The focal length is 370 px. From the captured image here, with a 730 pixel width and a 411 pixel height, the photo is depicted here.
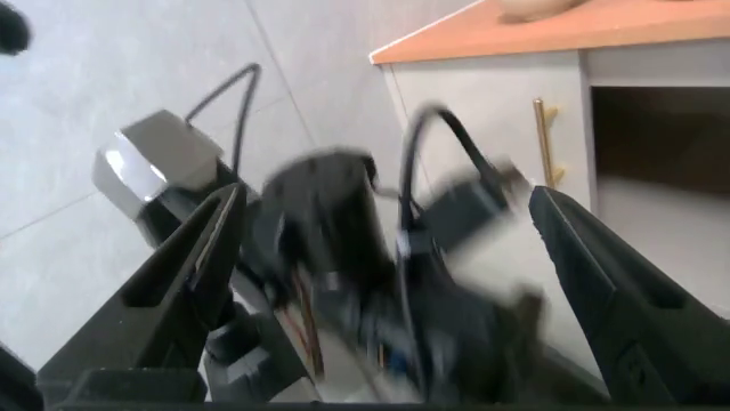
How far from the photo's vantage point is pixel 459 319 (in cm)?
19.5

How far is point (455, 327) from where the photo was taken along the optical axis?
19.3 centimetres

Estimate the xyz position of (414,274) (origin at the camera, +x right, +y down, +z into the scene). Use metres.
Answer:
(0.030, 0.040, 0.216)

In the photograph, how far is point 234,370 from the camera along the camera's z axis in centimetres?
60.0

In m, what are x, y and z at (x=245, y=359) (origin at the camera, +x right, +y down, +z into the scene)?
(-0.191, 0.251, 0.608)

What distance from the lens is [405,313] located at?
0.21 metres

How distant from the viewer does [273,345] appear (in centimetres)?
61.8

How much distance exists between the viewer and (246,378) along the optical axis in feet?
1.92

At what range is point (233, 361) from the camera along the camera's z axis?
0.61 metres

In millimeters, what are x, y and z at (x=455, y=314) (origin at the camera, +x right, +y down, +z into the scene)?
(49, 58, 197)

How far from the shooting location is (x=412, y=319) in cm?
20.3

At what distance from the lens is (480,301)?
0.20 meters
